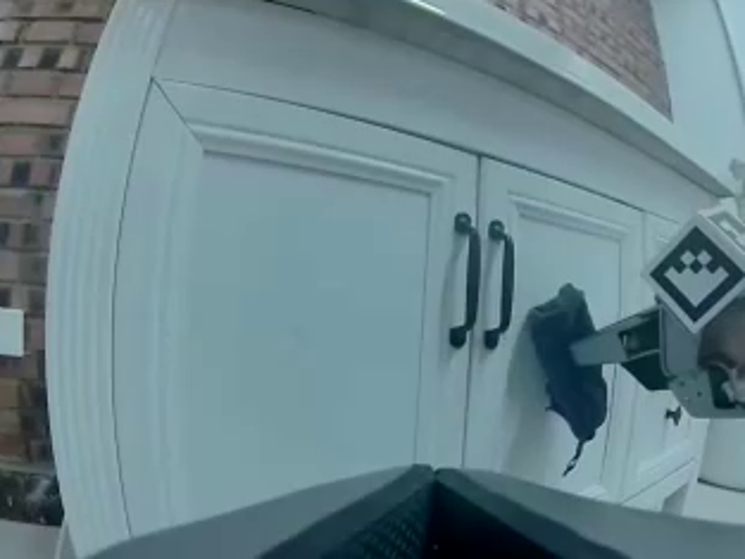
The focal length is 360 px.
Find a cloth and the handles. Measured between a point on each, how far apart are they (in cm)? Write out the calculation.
Cloth: pixel (562, 357), depth ~ 34.4 cm
Handles: pixel (472, 279), depth ~ 33.8 cm
Gap in the image plane ~ 12.2 cm
Depth gap = 34.4 - 33.8 = 0.6 cm
Total distance = sqrt(gap in the image plane**2 + depth gap**2) = sqrt(12.2**2 + 0.6**2) = 12.2 cm
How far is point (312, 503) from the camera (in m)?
0.08
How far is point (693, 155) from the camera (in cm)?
52.1
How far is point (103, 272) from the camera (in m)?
0.20
